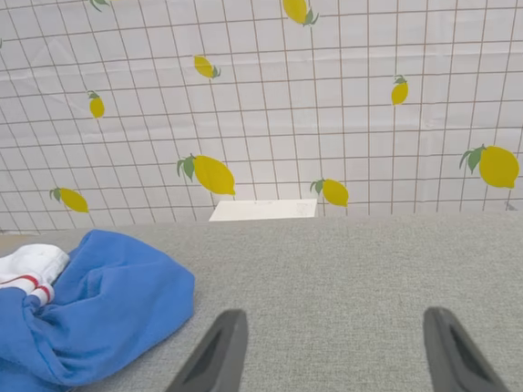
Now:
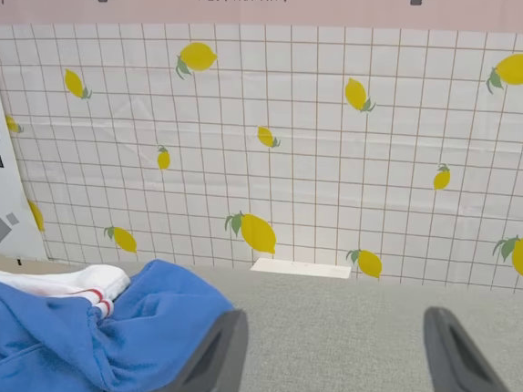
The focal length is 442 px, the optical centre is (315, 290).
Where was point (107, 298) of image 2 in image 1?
[45, 282]
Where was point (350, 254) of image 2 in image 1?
[314, 186]
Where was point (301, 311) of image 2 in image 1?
[262, 261]
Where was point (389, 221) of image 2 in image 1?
[350, 146]
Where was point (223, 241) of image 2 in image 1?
[179, 188]
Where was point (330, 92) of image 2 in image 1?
[266, 7]
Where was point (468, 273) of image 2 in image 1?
[437, 191]
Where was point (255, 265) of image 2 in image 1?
[215, 211]
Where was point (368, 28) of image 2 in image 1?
out of view
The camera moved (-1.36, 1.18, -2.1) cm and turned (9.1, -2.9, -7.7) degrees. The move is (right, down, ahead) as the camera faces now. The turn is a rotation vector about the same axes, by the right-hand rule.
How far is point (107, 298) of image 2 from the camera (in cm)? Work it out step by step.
Same point in image 1: (45, 282)
Lens distortion: small
With the camera's turn undone = (45, 282) rotated by (-9.1, 2.9, 7.7) degrees = (73, 318)
Shift in x = 73 - 107 = -34 px
Pixels from centre = 73 - 315 = -242 px
Depth = (focal length * move right - pixels from centre * move ahead) / shift = (442 * (-1.36) - (-242) * (-2.1)) / (-34) = (-601.12 - 508.2) / (-34) = -1109.32 / (-34) = 32.6 cm
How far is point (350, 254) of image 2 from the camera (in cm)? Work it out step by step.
Same point in image 1: (314, 186)
Lens distortion: small
With the camera's turn undone = (314, 186) rotated by (-9.1, 2.9, 7.7) degrees = (345, 260)
Shift in y = 260 - 254 = 6 px, too small to triangulate
Estimated depth ~ 99.0 cm
